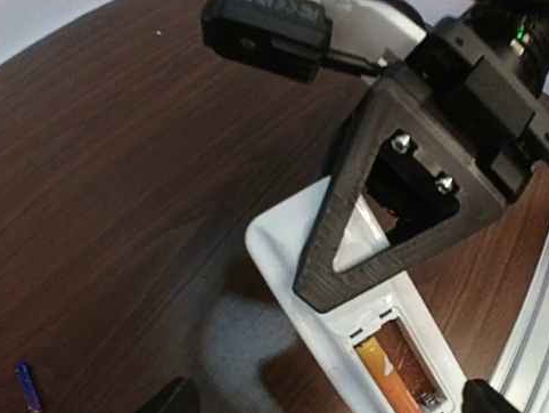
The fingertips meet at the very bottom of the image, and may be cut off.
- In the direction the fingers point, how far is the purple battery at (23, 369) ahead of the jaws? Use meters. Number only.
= 0.074
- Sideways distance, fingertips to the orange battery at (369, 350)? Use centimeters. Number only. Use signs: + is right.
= +1.5
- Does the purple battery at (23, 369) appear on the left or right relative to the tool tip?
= left
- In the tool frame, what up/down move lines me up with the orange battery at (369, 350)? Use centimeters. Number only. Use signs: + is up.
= -2.2
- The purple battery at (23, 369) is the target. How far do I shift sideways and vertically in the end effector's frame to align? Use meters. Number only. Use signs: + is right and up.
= (-0.230, -0.113)
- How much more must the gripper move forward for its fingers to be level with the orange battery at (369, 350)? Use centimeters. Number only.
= 4.1
